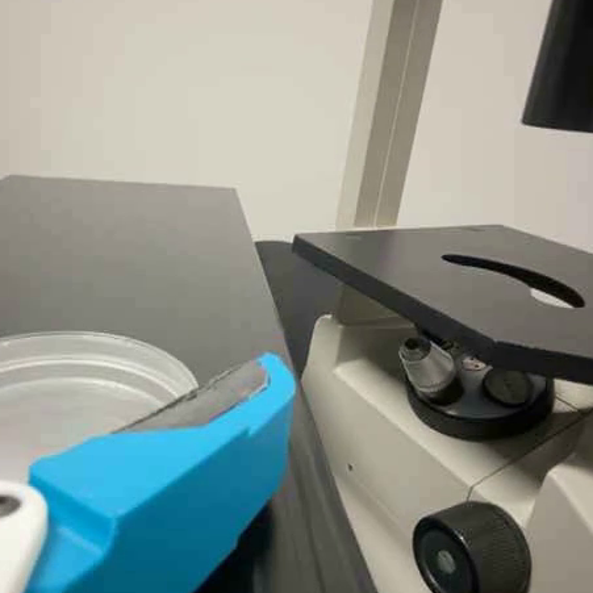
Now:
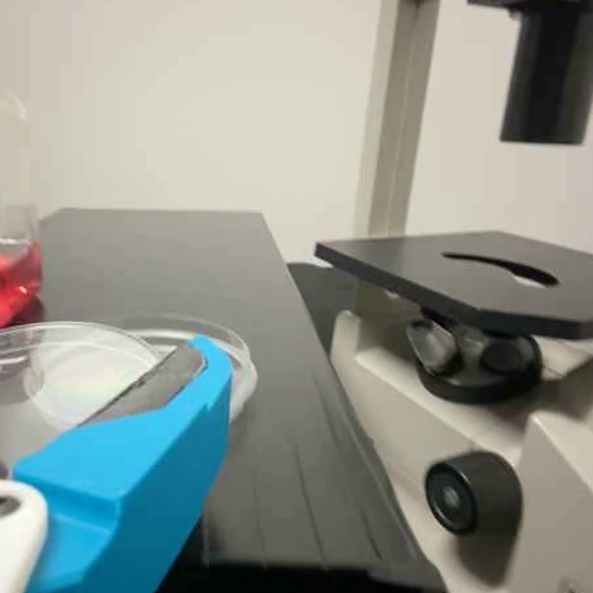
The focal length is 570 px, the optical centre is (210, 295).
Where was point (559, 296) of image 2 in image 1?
[592, 327]
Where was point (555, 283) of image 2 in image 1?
[580, 303]
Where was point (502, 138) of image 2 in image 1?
[525, 122]
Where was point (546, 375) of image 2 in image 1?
[558, 406]
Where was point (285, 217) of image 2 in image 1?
[262, 194]
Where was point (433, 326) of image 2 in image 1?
[431, 348]
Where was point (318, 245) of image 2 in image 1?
[297, 238]
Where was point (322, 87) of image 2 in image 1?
[307, 53]
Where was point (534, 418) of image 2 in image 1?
[551, 474]
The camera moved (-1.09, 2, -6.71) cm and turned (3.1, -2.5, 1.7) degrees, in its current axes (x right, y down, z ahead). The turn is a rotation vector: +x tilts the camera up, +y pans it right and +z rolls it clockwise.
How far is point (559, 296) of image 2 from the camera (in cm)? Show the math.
Match in image 1: (592, 327)
Lens distortion: small
With the camera's turn undone = (592, 327) rotated by (-3.1, 2.5, -1.7) degrees = (632, 347)
Parallax in x = 632 - 559 = 73 px
Pixels from centre = 632 - 210 = 422 px
Depth = (focal length · move right - pixels from centre · move ahead) / parallax = (570 · (-1.09) - 422 · (-6.71)) / 73 = (-621.3 - (-2831.62)) / 73 = 2210.32 / 73 = 30.3 cm
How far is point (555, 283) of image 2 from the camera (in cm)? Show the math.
Match in image 1: (580, 303)
Lens distortion: too large to triangulate
Estimated depth ≈ 34.9 cm
